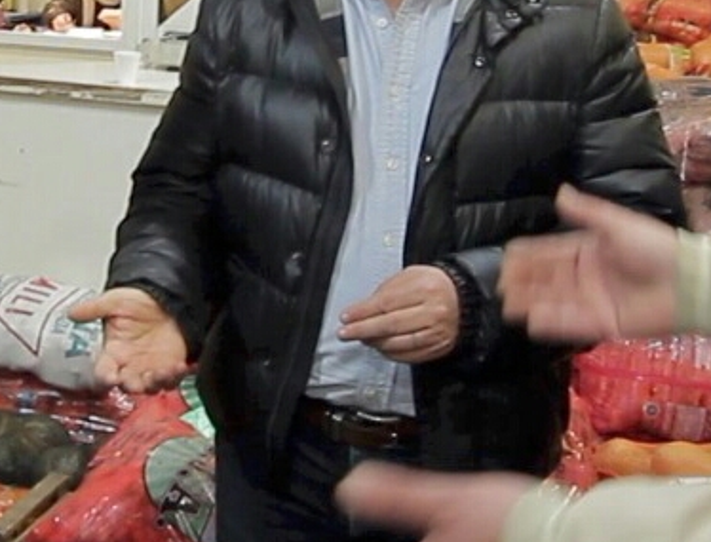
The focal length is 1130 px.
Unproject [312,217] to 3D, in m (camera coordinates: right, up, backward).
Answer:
(-0.06, 0.08, -1.65)

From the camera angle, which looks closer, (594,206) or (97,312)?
(594,206)

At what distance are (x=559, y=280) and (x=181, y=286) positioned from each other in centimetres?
69

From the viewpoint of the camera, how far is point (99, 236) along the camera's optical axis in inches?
154

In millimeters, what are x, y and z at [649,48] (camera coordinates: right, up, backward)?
(1038, 790, -4003)

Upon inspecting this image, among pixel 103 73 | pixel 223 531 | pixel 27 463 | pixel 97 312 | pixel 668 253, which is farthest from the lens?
pixel 103 73

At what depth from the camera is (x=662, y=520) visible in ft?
2.18

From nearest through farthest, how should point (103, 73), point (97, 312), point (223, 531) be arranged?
point (97, 312) < point (223, 531) < point (103, 73)

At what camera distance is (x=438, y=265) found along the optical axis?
1.57 m

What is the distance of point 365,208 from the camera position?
1.67 meters

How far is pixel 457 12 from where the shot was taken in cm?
165

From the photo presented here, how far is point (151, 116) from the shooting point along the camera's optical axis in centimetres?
376

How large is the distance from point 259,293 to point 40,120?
242cm

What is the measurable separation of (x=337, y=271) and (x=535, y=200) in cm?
31

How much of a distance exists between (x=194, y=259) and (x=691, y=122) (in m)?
1.72

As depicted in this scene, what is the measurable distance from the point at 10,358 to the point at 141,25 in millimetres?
2320

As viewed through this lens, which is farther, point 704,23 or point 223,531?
point 704,23

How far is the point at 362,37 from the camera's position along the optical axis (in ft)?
5.54

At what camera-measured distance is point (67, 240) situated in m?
3.96

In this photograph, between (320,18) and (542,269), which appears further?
(320,18)

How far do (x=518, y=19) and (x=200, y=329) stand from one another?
0.66 metres

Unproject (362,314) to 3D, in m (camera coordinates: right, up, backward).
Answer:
(0.01, -0.05, -1.49)

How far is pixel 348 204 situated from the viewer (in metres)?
1.65
